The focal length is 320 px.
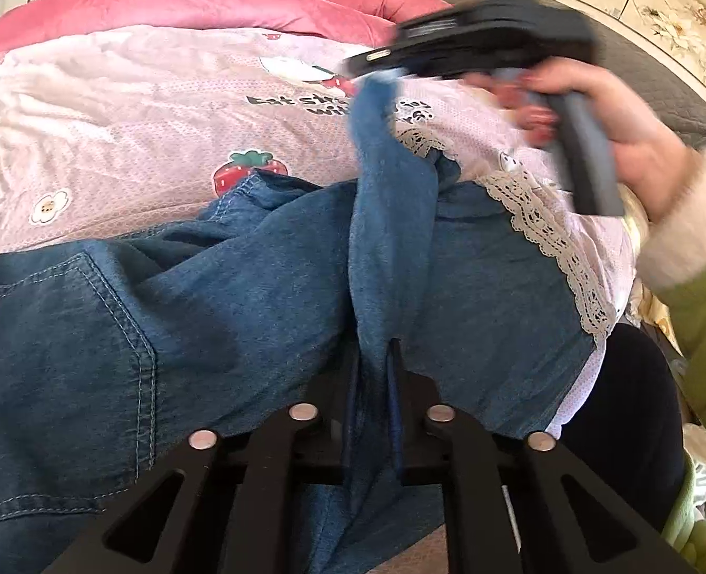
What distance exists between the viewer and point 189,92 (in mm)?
266

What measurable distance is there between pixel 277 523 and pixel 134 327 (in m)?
0.09

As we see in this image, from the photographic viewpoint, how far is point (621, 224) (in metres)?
0.41

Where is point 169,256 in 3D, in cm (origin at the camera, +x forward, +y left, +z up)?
(12.0, 7.7, 1.2)

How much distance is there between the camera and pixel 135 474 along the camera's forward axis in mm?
76

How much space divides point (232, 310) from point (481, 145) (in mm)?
385

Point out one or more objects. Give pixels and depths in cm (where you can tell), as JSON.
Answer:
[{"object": "white lace hem", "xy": [545, 232]}, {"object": "grey mat", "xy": [660, 85]}, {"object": "pink quilt", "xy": [213, 0]}, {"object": "pink strawberry-print bedsheet", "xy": [134, 137], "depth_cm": 20.1}]

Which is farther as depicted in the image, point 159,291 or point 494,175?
point 494,175

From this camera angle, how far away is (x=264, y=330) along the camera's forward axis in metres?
0.12

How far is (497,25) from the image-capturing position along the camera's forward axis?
11.4 centimetres

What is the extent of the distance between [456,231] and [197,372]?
7.52 inches

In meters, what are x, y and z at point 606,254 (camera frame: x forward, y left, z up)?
(0.318, -0.322, 0.038)

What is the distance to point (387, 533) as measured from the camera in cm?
9.1

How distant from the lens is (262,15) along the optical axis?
47.5cm

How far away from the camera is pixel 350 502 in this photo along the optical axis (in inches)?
3.72

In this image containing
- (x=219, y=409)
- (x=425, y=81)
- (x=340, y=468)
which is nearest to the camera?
(x=340, y=468)

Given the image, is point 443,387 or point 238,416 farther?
point 443,387

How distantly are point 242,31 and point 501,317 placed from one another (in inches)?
24.87
